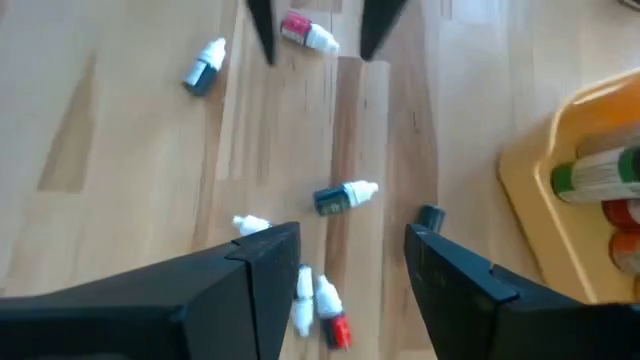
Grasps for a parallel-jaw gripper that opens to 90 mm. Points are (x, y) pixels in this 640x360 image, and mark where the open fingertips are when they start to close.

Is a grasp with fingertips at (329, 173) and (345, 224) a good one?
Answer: Yes

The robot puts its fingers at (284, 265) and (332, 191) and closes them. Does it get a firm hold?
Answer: No

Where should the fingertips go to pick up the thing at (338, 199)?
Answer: [[336, 172], [353, 221]]

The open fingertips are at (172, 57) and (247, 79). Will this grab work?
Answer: Yes

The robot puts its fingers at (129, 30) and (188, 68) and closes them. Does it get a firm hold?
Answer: No

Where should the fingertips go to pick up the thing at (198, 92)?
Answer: [[189, 58], [231, 79]]

